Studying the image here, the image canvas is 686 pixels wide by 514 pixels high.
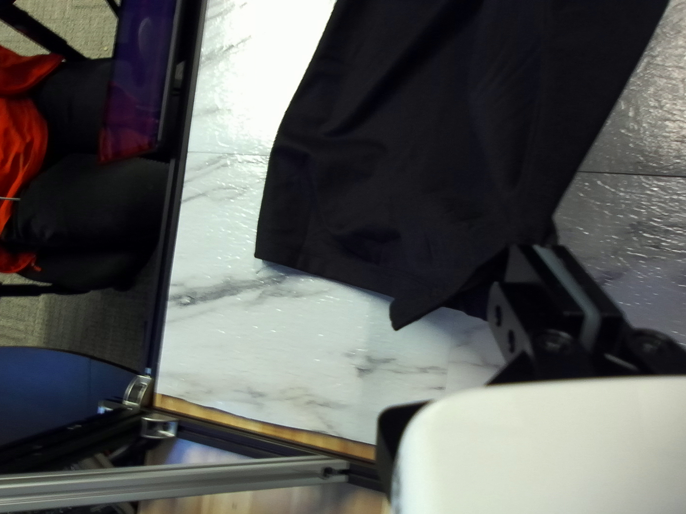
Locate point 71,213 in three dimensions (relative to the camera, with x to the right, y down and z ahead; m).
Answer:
(-0.534, -0.085, 0.975)

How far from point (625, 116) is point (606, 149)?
1.22 inches

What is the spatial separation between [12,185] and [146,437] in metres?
0.709

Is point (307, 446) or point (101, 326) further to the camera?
point (101, 326)

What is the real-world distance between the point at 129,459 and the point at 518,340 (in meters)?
0.529

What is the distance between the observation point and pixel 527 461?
0.067 m

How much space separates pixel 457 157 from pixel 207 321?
0.997 feet

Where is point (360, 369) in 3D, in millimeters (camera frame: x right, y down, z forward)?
(17, 108, 483)

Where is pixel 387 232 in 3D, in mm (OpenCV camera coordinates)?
(40, -22, 463)

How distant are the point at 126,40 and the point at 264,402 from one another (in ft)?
1.672

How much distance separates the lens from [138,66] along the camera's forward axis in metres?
0.622

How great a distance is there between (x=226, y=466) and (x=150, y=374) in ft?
0.600

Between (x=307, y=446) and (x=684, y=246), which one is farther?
(x=307, y=446)

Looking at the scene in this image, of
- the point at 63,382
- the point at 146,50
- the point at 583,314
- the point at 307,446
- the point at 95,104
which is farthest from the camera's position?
the point at 95,104

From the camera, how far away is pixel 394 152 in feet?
1.537

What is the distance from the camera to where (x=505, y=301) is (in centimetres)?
13.8

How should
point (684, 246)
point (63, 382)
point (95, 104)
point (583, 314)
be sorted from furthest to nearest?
point (95, 104) → point (63, 382) → point (684, 246) → point (583, 314)

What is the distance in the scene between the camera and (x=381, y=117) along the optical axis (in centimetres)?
47.5

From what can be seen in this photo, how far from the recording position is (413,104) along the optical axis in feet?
1.528

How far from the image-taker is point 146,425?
0.514m

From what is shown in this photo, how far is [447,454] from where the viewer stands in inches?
2.72

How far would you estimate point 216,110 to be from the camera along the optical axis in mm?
547
